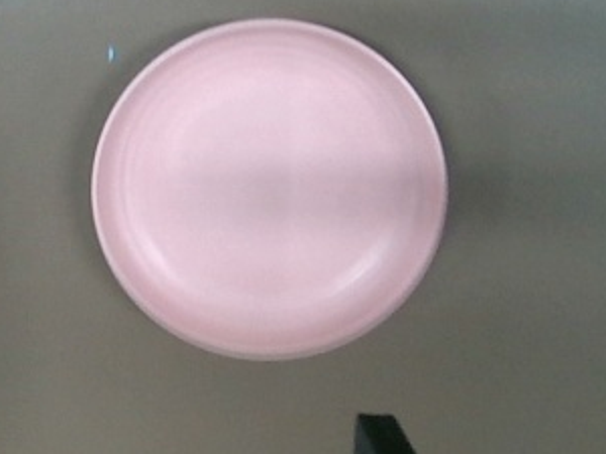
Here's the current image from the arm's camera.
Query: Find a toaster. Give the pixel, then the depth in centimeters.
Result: no toaster in view
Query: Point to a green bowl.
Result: can't see any green bowl
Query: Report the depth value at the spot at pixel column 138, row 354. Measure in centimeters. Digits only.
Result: 49.8
